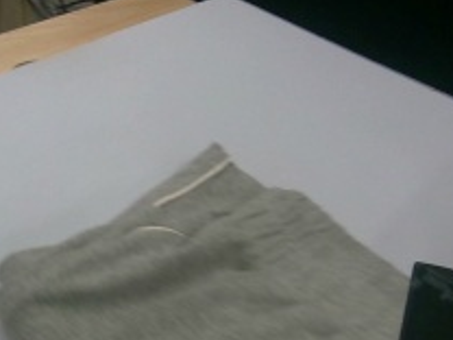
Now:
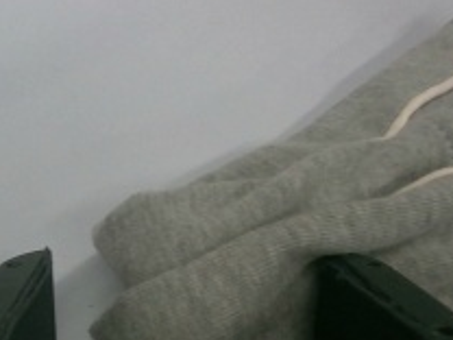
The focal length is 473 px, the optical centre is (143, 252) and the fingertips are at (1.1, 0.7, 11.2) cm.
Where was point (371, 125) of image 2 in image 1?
[140, 211]
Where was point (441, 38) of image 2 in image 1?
[183, 171]
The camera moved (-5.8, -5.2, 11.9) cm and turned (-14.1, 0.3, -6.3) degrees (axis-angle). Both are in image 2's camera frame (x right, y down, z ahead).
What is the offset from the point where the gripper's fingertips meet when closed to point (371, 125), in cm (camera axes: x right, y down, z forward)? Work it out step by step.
In image 1: (140, 211)
Lens distortion: small
Without the rotation = (140, 211) rotated by (14.1, -0.3, 6.3) degrees = (149, 89)
Shift in x = 149 - 371 = -222 px
Pixels from centre = 149 - 143 = 6 px
Depth = (focal length · move right - pixels from centre · move ahead) / shift = (473 · (-5.8) - 6 · 11.9) / (-222) = (-2743.4 - 71.4) / (-222) = -2814.8 / (-222) = 12.7 cm
Right of the camera = (x - centre x) · depth / focal length = (371 - 143) · 12.7 / 473 = 6.1 cm
Down from the camera = (y - centre y) · depth / focal length = (125 - 252) · 12.7 / 473 = -3.4 cm
From the fingertips = (right, down, depth) - fingertips = (6.1, -3.4, 12.7) - (1.1, 0.7, 11.2) = (5.0, -4.1, 1.5) cm
Would closing now pinch that exact spot? no
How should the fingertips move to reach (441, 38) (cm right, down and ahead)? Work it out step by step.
In image 1: (183, 171)
Lens distortion: small
Without the rotation = (183, 171) rotated by (14.1, -0.3, 6.3) degrees = (199, 49)
Shift in x = 199 - 441 = -242 px
Pixels from centre = 199 - 143 = 56 px
Depth = (focal length · move right - pixels from centre · move ahead) / shift = (473 · (-5.8) - 56 · 11.9) / (-242) = (-2743.4 - 666.4) / (-242) = -3409.8 / (-242) = 14.1 cm
Right of the camera ≈ 9.0 cm
Down from the camera ≈ -6.5 cm
From the fingertips = (right, down, depth) - fingertips = (9.0, -6.5, 14.1) - (1.1, 0.7, 11.2) = (7.9, -7.2, 2.9) cm
Would closing now pinch that exact spot? no
